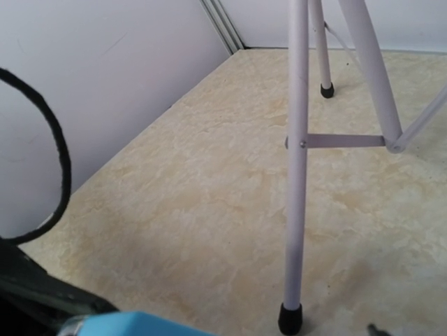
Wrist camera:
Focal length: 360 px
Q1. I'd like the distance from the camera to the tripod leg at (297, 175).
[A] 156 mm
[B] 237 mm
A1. [B]

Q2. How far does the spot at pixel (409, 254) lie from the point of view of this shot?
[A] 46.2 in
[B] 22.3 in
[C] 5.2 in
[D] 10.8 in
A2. [D]

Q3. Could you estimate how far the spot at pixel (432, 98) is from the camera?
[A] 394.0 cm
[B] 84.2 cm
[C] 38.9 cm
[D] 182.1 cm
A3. [C]

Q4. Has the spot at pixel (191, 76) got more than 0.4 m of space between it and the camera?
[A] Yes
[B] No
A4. [A]

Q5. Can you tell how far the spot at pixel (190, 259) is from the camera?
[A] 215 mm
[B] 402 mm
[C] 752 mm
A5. [B]

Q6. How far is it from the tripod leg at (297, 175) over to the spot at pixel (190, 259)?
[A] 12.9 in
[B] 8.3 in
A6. [B]

